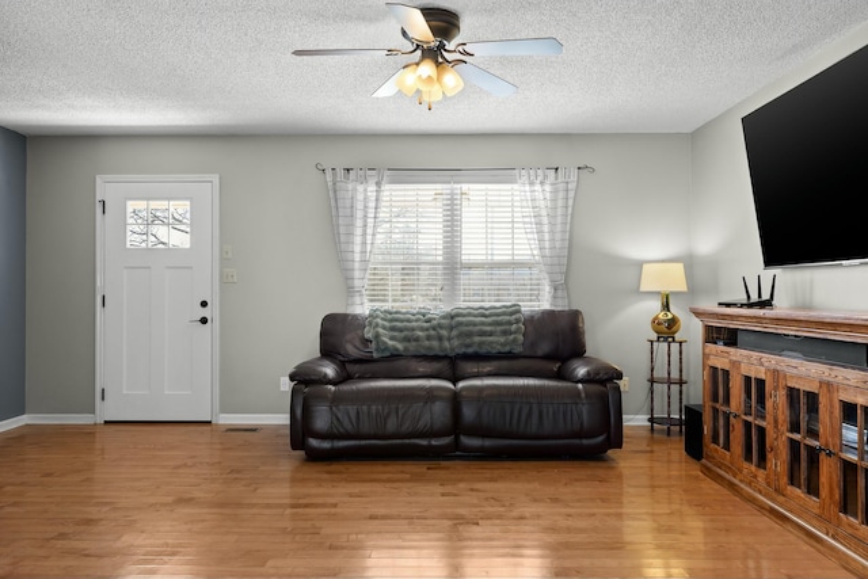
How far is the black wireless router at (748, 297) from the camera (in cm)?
343.2
